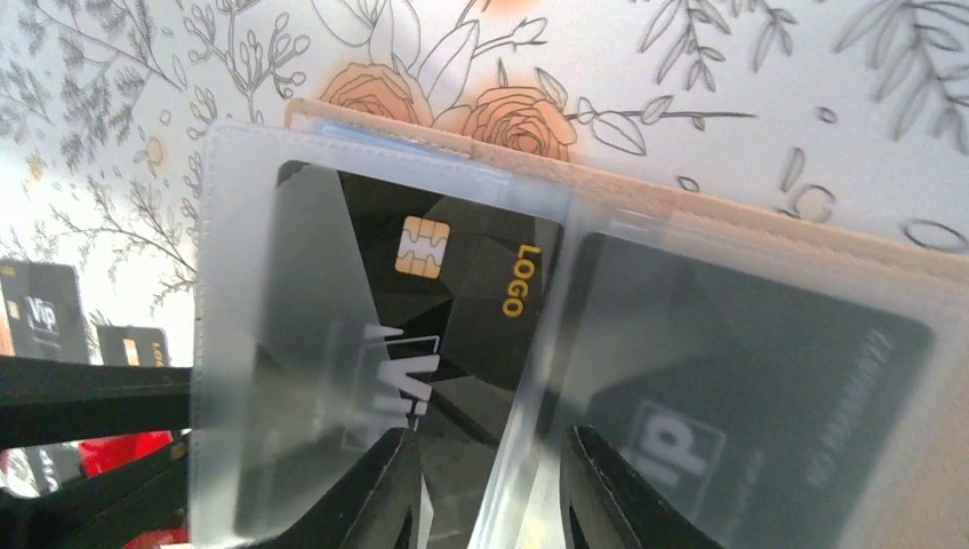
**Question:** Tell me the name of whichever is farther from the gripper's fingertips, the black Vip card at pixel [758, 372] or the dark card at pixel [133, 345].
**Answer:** The dark card.

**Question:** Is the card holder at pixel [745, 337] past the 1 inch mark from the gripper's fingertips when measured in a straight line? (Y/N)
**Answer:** Y.

